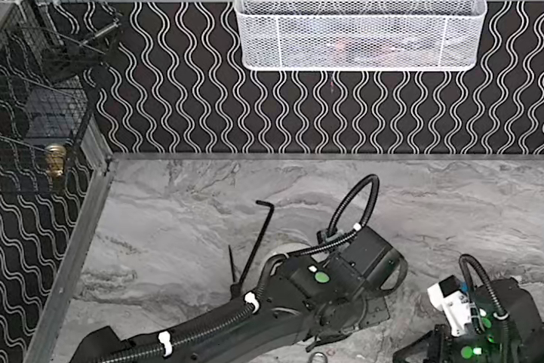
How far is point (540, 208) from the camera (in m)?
1.146
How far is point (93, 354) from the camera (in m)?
0.458
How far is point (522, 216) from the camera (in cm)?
112.9
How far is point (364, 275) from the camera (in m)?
0.650
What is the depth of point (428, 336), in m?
0.765
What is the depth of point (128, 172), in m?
1.201
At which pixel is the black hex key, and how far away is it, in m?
(262, 230), 1.095 m
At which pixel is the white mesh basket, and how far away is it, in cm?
(292, 29), 104.6 cm
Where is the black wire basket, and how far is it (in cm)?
(26, 109), 92.4 cm
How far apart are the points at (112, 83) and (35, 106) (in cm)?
22.6
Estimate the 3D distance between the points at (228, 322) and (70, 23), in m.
0.767
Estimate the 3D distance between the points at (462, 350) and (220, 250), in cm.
52.9
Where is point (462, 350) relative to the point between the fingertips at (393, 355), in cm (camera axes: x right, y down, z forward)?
8.0, -2.7, -8.7
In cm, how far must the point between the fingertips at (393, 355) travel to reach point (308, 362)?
17.8
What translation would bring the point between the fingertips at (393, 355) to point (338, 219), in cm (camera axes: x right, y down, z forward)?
-7.9, -19.6, -5.6
